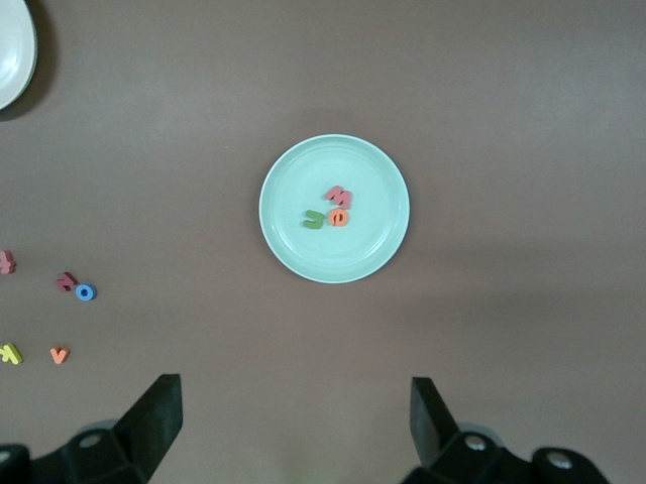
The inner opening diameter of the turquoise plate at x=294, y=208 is 18.9 cm.
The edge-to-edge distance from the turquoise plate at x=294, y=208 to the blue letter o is 26.8 cm.
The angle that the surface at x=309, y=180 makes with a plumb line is 88 deg.
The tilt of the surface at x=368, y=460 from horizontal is 0 deg.
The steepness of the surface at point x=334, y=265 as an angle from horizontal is 19 deg.
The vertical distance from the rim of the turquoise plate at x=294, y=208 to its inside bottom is 1.8 cm.
